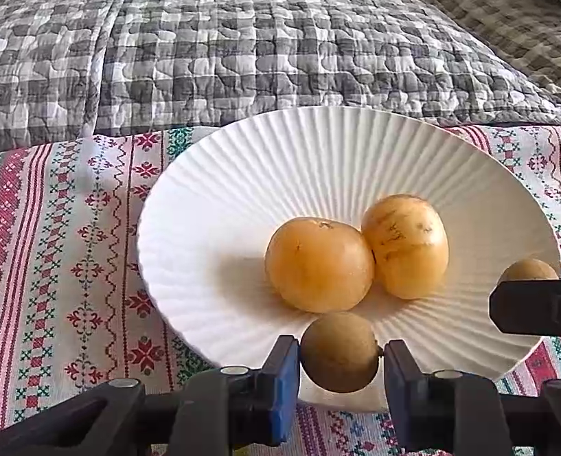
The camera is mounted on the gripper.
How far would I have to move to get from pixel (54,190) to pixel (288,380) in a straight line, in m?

Best guess: 0.244 meters.

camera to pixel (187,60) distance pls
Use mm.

It's 361 millimeters away.

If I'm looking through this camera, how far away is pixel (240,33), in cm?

I'd say 37.7 centimeters.

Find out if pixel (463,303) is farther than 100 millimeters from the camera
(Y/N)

Y

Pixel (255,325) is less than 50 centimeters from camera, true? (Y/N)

Y

